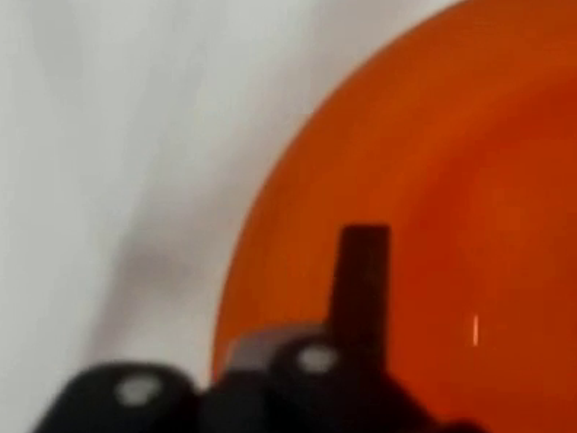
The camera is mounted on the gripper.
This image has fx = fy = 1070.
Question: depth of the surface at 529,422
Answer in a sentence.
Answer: In camera coordinates, the surface at 529,422 has a depth of 16.8 cm.

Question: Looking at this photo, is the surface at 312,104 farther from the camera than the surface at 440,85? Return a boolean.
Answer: true

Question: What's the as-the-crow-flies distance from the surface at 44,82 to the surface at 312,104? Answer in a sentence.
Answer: As the crow flies, the surface at 44,82 to the surface at 312,104 is 5.0 cm.

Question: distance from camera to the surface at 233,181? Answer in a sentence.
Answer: Seen from the camera, the surface at 233,181 lies at a depth of 19.3 cm.

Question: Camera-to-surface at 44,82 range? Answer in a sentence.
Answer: Looking through the camera, the surface at 44,82 is about 20.1 cm away.

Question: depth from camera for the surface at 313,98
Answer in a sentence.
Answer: The surface at 313,98 sits 18.7 cm from the camera.

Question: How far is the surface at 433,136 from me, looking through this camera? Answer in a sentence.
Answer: The distance between the camera and the surface at 433,136 comes out to 16.2 cm.

